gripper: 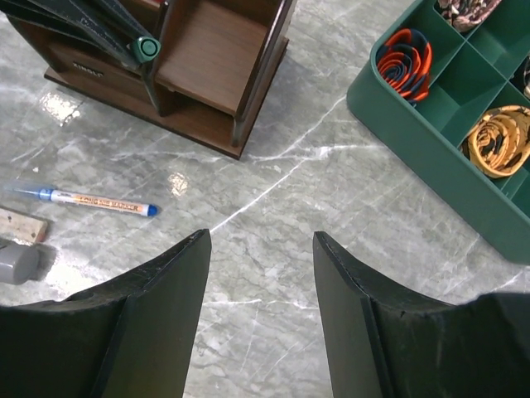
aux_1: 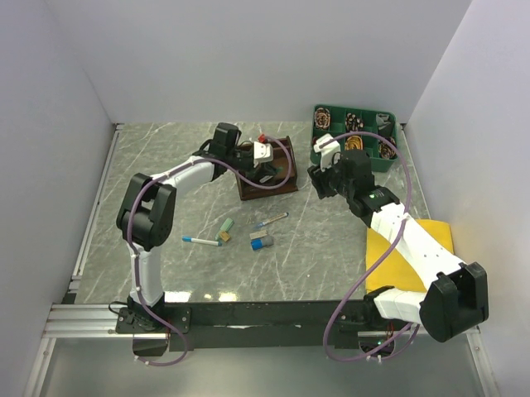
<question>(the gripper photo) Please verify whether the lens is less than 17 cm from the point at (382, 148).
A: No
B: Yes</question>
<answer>A</answer>
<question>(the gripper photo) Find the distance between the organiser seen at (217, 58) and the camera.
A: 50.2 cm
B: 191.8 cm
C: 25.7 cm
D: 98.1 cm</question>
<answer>C</answer>
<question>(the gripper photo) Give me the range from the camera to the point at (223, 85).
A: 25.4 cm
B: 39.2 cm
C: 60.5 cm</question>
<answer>A</answer>
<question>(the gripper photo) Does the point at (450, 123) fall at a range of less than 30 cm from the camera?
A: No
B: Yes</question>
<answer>A</answer>
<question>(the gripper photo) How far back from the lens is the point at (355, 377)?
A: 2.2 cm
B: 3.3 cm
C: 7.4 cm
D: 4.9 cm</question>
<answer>C</answer>
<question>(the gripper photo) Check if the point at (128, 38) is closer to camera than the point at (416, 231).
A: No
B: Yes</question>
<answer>B</answer>
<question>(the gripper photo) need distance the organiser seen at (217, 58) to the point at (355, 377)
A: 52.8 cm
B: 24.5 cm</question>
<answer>B</answer>
